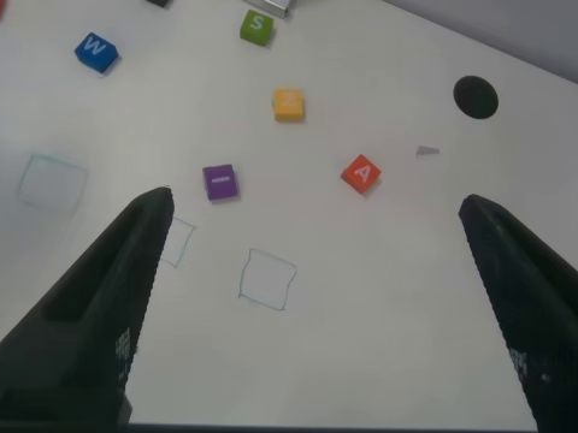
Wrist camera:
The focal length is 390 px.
* **measured depth of the purple block at (218, 175):** 0.388 meters
* **the purple block at (218, 175) aperture needed:** 0.030 meters
* **camera-to-yellow block at (287, 96) distance:** 0.419 meters
